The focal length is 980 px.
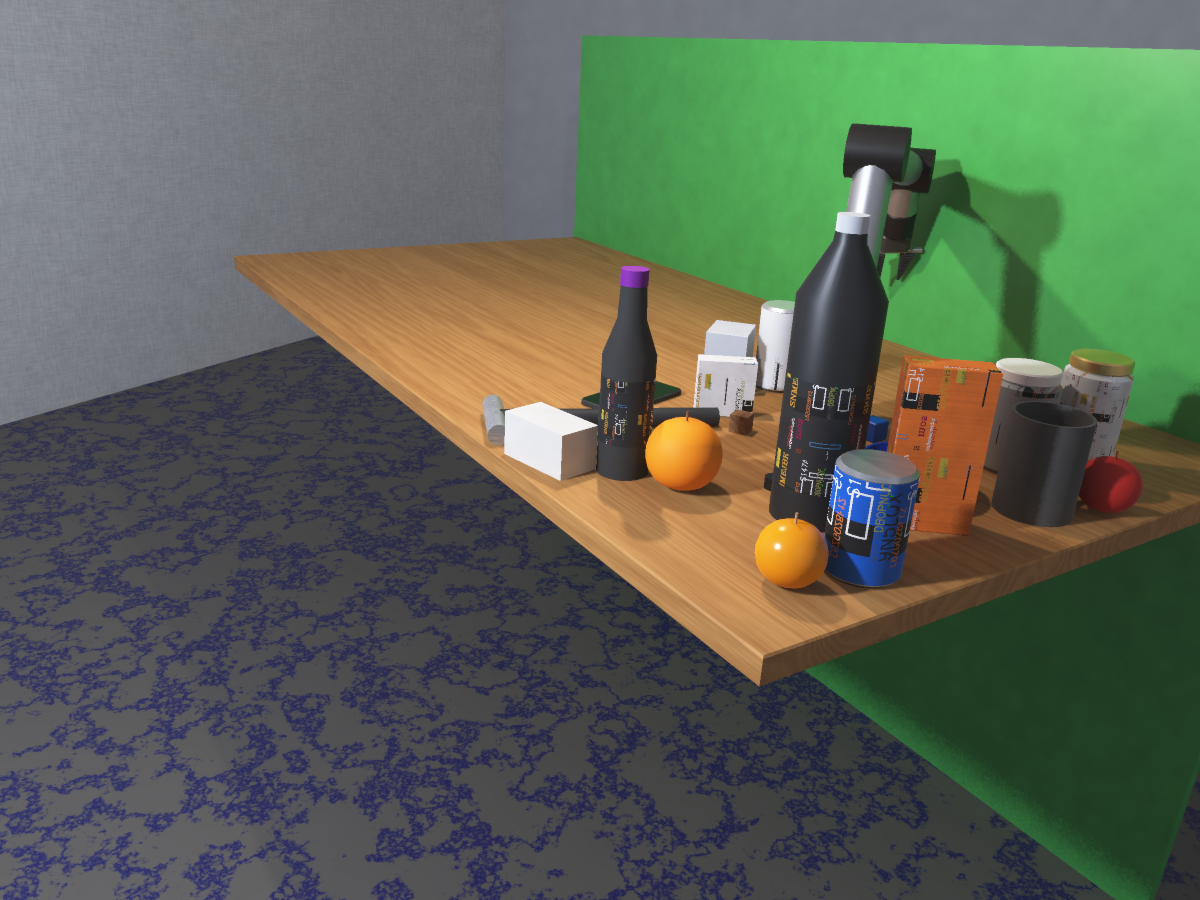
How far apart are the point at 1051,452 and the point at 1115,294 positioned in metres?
0.493

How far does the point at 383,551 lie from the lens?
2.438 metres

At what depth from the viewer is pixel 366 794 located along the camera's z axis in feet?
5.397

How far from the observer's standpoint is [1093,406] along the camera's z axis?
3.745ft

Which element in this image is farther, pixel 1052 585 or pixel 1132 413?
pixel 1052 585

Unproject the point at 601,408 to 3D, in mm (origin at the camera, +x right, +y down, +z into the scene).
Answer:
(2, -46, 1076)

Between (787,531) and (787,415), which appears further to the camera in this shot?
(787,415)

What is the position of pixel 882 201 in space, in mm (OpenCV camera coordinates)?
(350, -308, 1212)

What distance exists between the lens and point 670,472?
1.036m

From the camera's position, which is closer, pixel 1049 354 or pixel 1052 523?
pixel 1052 523

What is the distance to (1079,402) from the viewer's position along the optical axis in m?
1.149

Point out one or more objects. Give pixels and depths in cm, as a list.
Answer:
- can (774, 344): 138.5 cm
- mug (1043, 463): 101.0 cm

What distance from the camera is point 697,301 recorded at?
1925 millimetres

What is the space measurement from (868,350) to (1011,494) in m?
0.258

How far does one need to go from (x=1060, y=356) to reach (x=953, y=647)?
551mm

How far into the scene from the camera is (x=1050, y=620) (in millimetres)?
1535

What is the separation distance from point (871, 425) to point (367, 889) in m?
0.999

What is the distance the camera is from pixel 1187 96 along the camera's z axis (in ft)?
4.084
